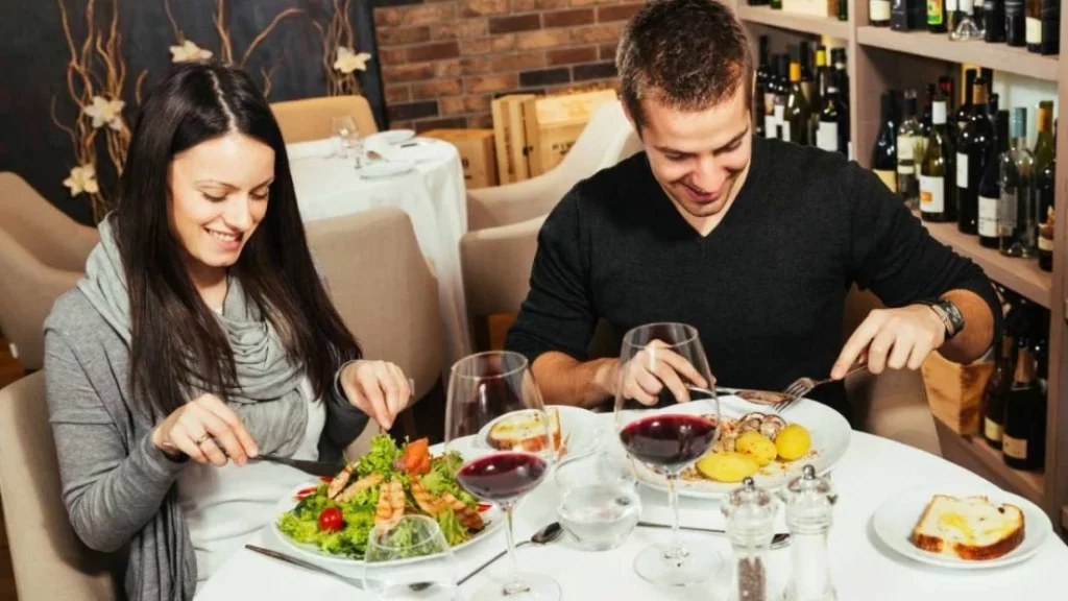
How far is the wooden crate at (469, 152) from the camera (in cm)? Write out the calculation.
Edges: (420, 134), (494, 134)
Actual size ≈ 32.3 cm
Size in the image = 494 − 420 = 74 px
Focal length ≈ 1220 px
Distance = focal length × actual size ÷ size in the image = 1220 × 32.3 ÷ 74 = 532.5 cm
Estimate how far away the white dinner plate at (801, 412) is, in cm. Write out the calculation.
Edges: (631, 464), (850, 423)
Actual size ≈ 24.8 cm
Size in the image = √((850 − 631)² + (464 − 423)²) = 223 px
Distance = focal length × actual size ÷ size in the image = 1220 × 24.8 ÷ 223 = 135.7 cm
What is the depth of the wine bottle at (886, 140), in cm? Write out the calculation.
Edges: (889, 89), (887, 186)
Actual size ≈ 24.2 cm
Size in the image = √((889 − 887)² + (186 − 89)²) = 97 px
Distance = focal length × actual size ÷ size in the image = 1220 × 24.2 ÷ 97 = 304.4 cm
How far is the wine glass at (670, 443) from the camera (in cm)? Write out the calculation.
Edges: (666, 323), (670, 586)
Actual size ≈ 25.3 cm
Size in the image = √((670 − 666)² + (586 − 323)²) = 263 px
Distance = focal length × actual size ÷ size in the image = 1220 × 25.3 ÷ 263 = 117.4 cm
